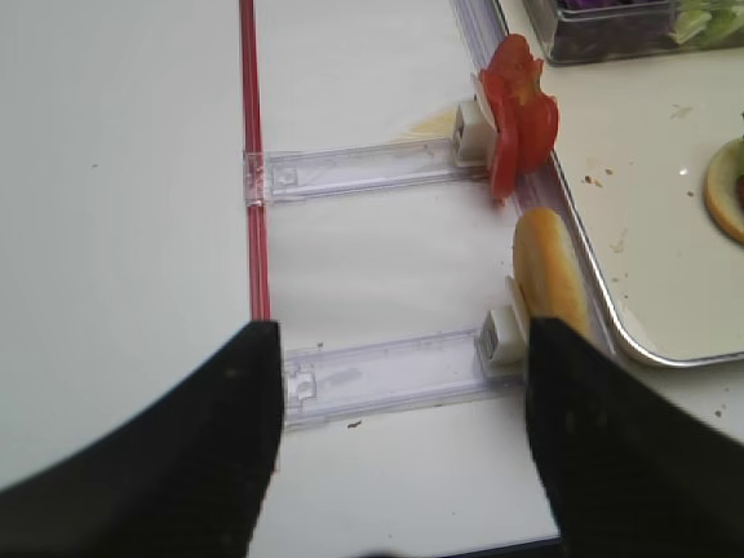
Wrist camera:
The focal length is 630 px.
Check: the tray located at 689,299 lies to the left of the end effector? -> No
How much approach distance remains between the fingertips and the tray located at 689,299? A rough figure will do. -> I'd say 21 centimeters.
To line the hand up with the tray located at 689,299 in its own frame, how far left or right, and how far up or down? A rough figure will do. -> The gripper should go 16 centimeters to the right and 10 centimeters down.
